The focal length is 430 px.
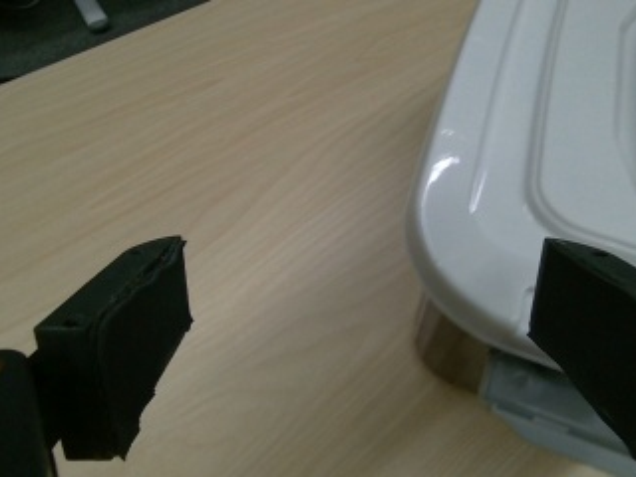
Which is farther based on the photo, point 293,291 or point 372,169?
point 372,169

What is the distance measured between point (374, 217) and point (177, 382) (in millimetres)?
160

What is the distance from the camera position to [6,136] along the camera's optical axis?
0.34 m

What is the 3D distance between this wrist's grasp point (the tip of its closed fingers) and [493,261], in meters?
0.05

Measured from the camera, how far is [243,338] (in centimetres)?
25.2

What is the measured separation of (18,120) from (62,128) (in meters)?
0.04

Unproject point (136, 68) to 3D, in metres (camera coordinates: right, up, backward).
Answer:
(-0.162, 0.152, -0.385)

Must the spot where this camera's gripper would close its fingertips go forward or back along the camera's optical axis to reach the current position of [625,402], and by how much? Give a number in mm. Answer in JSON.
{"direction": "back", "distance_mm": 43}

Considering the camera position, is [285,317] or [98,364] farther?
[285,317]

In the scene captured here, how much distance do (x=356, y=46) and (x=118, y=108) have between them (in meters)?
0.22

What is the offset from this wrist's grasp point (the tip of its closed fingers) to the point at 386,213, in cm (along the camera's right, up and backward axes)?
(3.7, 2.5, -18.4)

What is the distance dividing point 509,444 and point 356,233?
14.9cm

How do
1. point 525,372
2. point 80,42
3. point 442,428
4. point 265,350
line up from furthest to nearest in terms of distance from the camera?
1. point 80,42
2. point 265,350
3. point 442,428
4. point 525,372

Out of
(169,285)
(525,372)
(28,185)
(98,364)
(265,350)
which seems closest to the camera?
(98,364)

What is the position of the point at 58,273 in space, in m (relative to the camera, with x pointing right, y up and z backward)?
(-0.167, -0.022, -0.277)

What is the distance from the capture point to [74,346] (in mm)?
63

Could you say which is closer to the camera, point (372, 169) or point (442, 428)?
point (442, 428)

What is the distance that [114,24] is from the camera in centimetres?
150.5

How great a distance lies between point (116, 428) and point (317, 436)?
0.18 m

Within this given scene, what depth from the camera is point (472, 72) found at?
0.18m

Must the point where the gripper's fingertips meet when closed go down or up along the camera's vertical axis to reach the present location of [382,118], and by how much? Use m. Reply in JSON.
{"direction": "up", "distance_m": 0.104}

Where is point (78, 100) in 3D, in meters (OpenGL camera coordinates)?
(-0.202, 0.117, -0.365)

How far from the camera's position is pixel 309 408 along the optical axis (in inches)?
9.11

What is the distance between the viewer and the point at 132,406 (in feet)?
0.24

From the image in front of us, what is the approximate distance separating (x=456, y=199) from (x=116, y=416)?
0.12 meters

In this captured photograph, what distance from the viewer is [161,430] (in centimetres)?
22.7

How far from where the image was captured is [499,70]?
0.18 meters
